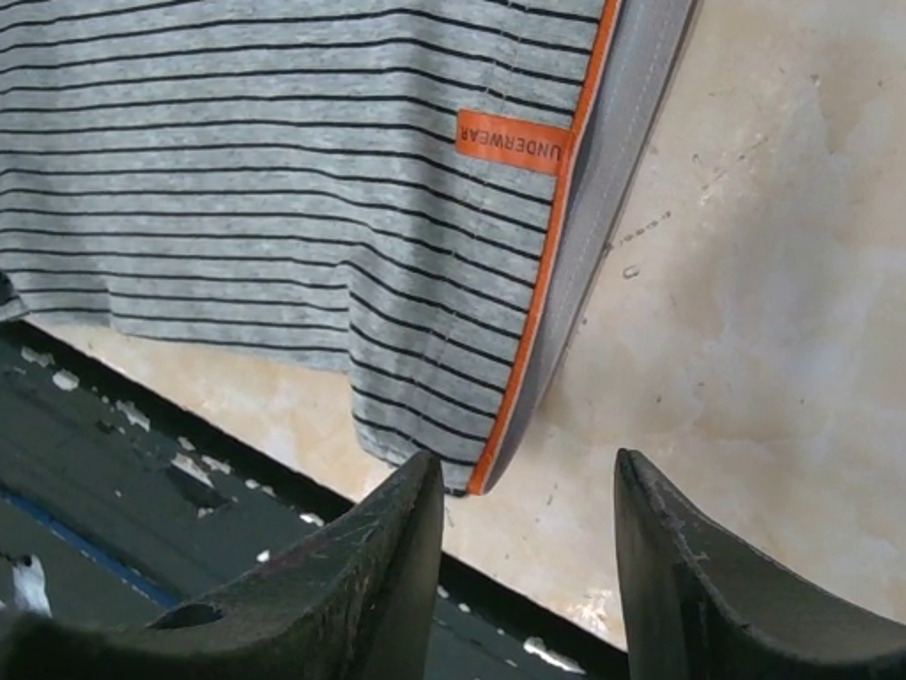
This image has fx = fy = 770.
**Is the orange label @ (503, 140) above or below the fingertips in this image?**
Above.

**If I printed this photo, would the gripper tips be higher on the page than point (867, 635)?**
Yes.

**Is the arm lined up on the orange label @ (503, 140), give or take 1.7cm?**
No.

